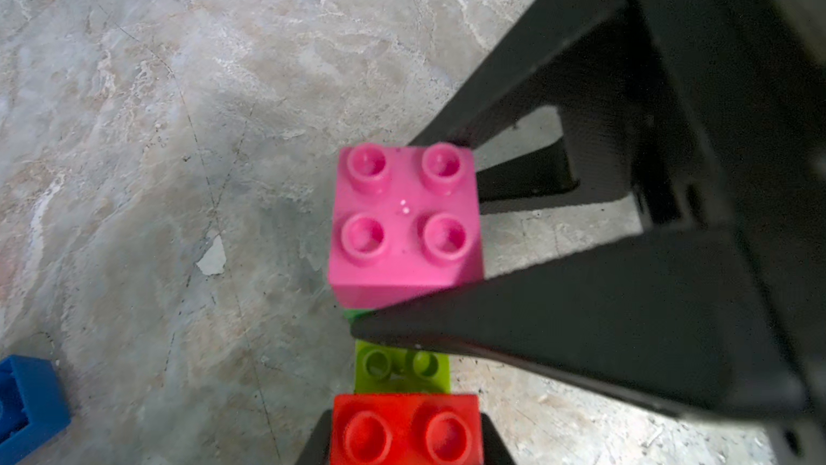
Could you tell me whether the pink brick located at <405, 224> would fit into a gap 2 centimetres wide?

no

If you measured straight from the red lego brick located at <405, 464> to the pink brick located at <405, 224> with a ruler, what would you get (centimeters)? A rough figure will do.

5

